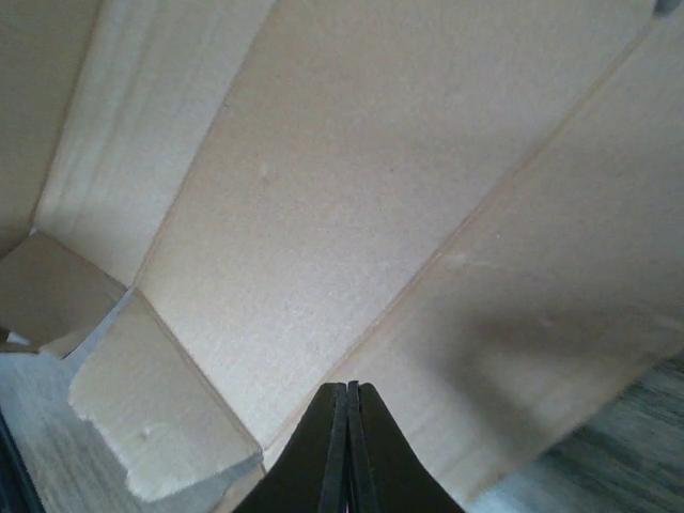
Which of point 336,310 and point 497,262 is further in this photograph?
point 336,310

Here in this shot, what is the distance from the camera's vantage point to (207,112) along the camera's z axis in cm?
18.4

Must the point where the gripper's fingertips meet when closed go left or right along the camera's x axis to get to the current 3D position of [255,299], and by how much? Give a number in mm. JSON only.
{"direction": "left", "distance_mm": 35}

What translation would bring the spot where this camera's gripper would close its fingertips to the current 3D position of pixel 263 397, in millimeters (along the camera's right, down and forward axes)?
(-32, 21, 68)

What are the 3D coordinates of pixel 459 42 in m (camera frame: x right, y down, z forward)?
(0.032, -0.057, 0.110)

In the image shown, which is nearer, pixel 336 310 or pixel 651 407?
pixel 651 407

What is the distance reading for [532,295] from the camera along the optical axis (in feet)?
0.32

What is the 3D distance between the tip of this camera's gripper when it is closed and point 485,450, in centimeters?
4.0

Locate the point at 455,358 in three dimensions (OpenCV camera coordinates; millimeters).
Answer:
(31, 27, 111)

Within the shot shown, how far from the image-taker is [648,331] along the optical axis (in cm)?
8.5

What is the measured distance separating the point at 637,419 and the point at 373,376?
6.6 centimetres

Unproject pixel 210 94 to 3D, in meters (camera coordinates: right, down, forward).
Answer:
(-0.057, -0.071, 0.183)

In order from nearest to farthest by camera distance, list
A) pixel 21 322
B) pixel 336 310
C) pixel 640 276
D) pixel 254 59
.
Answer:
pixel 640 276 → pixel 336 310 → pixel 254 59 → pixel 21 322

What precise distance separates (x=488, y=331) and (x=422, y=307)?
19 millimetres

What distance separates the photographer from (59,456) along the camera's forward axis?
0.28 m

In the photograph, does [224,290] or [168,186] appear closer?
[224,290]

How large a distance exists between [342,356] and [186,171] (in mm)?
120

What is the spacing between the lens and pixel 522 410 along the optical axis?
100mm

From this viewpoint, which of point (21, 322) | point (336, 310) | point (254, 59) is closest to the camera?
point (336, 310)

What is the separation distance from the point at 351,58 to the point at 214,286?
109 mm

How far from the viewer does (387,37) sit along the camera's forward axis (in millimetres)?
125

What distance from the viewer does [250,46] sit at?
0.17 meters

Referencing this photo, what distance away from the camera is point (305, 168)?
5.80 inches

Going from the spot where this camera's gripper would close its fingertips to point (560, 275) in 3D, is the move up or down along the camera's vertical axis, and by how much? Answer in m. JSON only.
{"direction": "up", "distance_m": 0.030}

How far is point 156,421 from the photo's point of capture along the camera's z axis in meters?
0.20

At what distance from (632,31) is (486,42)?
0.102ft

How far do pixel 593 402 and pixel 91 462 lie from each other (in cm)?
27.5
